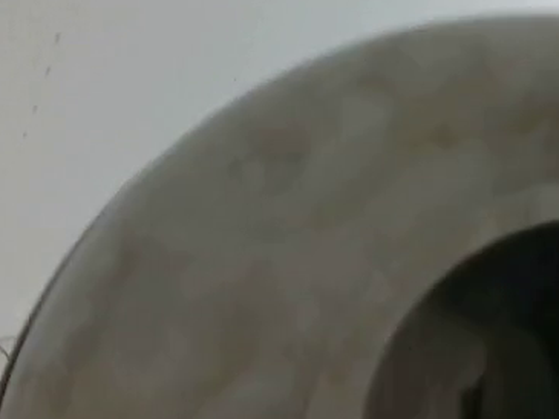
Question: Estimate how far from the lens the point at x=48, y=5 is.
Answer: 482 mm

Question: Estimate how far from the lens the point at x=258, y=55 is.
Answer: 638 mm

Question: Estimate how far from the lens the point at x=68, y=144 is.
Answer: 567 mm

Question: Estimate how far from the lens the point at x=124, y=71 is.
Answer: 556 mm

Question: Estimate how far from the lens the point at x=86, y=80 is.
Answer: 539 mm

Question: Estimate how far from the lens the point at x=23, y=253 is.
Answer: 614 mm

